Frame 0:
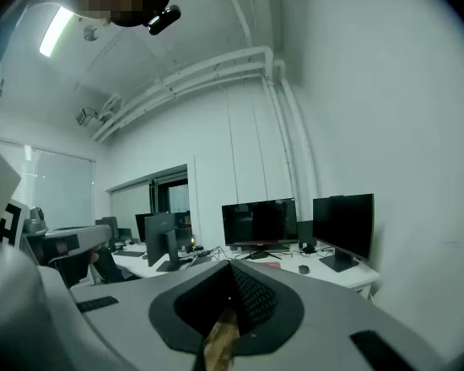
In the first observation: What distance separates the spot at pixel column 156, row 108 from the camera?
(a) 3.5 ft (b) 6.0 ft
b
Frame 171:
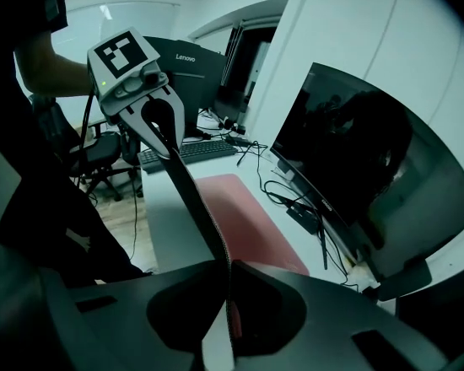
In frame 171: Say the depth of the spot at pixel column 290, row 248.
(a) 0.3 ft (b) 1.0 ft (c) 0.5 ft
b
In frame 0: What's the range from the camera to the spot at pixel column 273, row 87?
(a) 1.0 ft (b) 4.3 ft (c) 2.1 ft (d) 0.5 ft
b
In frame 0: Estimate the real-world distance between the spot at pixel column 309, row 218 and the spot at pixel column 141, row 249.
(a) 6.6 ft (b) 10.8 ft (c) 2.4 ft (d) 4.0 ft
a
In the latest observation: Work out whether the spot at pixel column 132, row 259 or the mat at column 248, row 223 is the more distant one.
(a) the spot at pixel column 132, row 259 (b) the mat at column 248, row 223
a
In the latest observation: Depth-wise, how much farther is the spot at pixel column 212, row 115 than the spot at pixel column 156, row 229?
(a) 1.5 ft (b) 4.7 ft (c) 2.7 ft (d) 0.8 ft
c
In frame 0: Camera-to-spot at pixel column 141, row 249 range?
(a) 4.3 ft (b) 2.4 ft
a
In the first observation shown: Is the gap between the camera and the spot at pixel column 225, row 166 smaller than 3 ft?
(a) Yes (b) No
b
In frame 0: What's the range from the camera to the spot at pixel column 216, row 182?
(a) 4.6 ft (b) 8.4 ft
a
